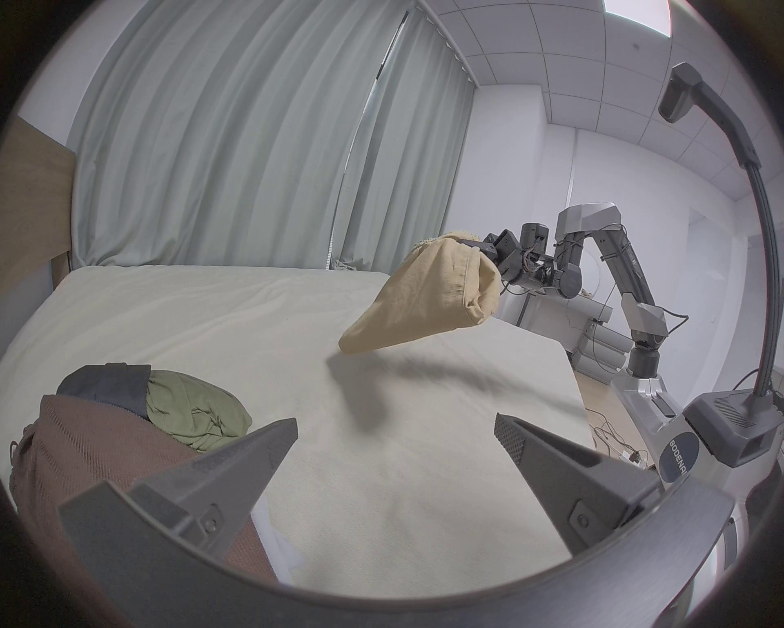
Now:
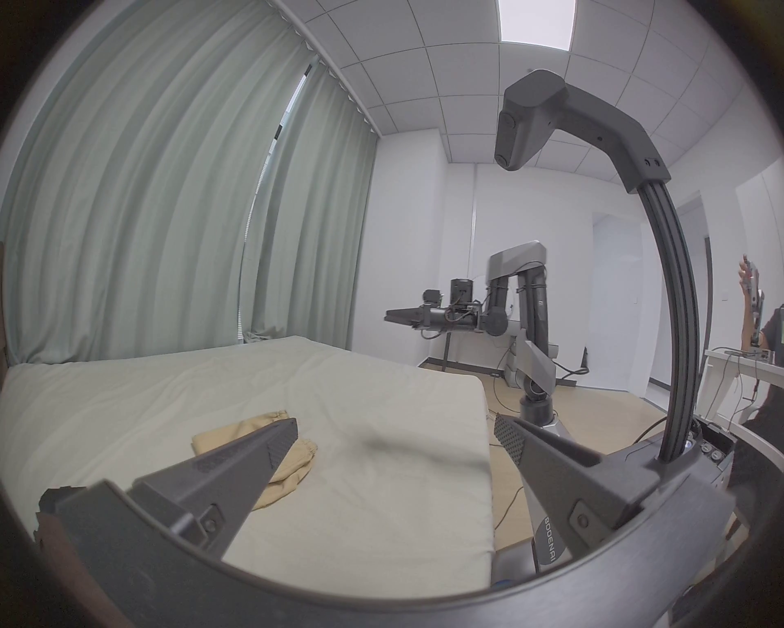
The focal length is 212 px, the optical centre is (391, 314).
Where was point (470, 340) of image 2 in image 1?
[544, 311]
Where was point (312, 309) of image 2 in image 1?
[398, 250]
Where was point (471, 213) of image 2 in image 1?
[568, 180]
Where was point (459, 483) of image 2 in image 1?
[568, 419]
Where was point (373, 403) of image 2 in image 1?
[473, 336]
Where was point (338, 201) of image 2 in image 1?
[435, 145]
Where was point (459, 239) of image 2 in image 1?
[553, 205]
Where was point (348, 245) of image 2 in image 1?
[440, 191]
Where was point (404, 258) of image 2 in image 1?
[496, 213]
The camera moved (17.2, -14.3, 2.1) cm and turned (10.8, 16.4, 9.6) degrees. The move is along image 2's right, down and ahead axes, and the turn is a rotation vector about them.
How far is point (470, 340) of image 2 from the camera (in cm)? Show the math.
Same point in image 1: (544, 311)
Lens distortion: too large to triangulate
Depth by eye ~ 266.9 cm
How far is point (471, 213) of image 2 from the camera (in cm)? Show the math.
Same point in image 1: (568, 180)
Lens distortion: too large to triangulate
Depth by eye ~ 266.0 cm
